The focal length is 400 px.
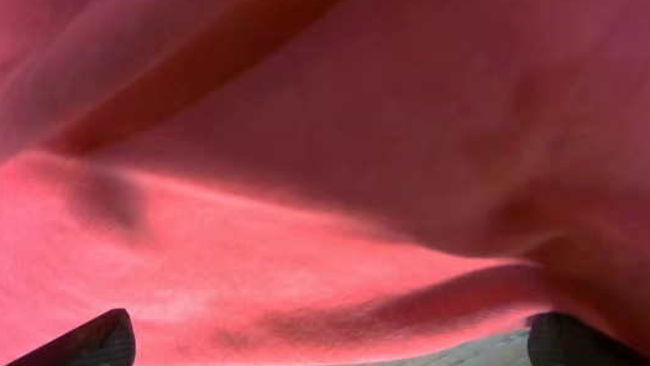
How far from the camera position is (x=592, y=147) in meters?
0.079

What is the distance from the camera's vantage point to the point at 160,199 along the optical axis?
0.107m

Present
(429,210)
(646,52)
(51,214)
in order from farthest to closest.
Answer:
1. (51,214)
2. (429,210)
3. (646,52)

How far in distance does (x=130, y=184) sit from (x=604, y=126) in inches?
4.34

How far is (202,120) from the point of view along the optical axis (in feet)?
0.308

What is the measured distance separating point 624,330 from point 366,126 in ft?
0.261

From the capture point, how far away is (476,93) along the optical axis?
7.8 centimetres

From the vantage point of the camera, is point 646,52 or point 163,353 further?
point 163,353

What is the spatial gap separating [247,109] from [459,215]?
0.053 m

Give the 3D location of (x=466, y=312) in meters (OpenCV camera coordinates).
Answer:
(0.037, 0.033, 0.102)

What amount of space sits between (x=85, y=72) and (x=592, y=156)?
11.1 cm

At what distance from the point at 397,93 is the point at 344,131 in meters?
0.014

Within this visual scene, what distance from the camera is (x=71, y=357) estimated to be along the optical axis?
74mm

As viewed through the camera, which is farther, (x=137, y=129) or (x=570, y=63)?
(x=137, y=129)

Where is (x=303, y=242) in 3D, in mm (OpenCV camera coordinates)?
(-6, 16, 105)

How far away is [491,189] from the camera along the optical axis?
0.284 feet

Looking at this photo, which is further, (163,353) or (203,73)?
(163,353)

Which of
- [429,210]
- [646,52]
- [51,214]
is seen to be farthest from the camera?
[51,214]

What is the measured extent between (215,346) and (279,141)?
80 millimetres

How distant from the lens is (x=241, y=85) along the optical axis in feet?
0.288

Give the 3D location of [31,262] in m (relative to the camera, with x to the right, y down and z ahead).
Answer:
(-0.098, 0.027, 0.133)

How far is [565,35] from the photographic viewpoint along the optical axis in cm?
7.0

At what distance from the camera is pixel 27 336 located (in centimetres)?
15.7
